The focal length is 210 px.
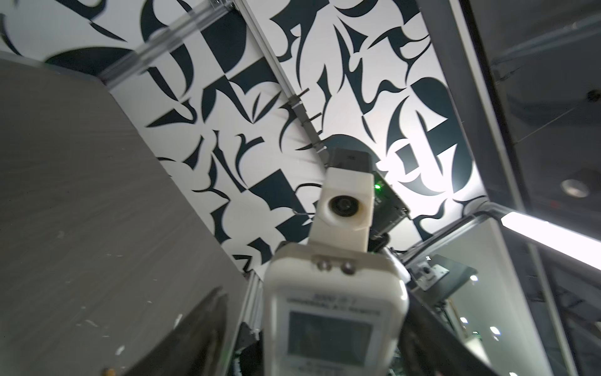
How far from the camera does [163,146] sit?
681 mm

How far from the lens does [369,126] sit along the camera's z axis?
2.391ft

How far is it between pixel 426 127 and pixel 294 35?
53.2 centimetres

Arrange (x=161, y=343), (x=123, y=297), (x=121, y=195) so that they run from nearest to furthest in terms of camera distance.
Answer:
(x=161, y=343) < (x=123, y=297) < (x=121, y=195)

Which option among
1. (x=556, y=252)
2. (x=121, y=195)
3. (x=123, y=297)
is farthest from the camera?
(x=556, y=252)

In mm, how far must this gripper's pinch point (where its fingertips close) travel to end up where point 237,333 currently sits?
604

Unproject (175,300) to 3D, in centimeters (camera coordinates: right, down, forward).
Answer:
(-28.1, 24.0, 44.5)

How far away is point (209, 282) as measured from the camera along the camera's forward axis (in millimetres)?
562

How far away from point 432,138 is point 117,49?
995 mm

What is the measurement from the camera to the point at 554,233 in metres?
0.61

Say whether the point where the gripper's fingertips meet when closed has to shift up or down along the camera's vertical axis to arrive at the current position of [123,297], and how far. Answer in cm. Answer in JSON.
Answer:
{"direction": "down", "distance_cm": 13.8}

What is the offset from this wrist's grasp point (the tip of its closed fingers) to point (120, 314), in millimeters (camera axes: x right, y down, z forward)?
(-305, 155, 250)

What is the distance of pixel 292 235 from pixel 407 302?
73.8 centimetres

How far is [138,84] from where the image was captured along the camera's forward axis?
25.20 inches

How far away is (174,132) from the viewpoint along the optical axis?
2.219ft

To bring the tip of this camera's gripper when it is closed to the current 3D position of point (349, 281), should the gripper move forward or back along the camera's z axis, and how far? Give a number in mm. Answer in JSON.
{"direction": "back", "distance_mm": 28}

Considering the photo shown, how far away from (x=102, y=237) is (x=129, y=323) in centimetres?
14.8

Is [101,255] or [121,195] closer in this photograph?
[101,255]

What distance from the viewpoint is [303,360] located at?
7.7cm

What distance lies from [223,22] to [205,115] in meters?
0.26

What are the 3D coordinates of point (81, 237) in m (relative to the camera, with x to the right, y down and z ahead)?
(-0.375, 0.089, 0.348)

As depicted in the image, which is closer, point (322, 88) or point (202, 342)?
point (202, 342)

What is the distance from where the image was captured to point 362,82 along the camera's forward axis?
0.70 metres

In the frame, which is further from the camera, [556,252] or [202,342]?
[556,252]

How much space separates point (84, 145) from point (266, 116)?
17.11 inches

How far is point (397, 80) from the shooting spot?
707mm

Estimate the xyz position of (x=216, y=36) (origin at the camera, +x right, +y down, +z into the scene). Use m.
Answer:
(-0.278, -0.403, 0.635)
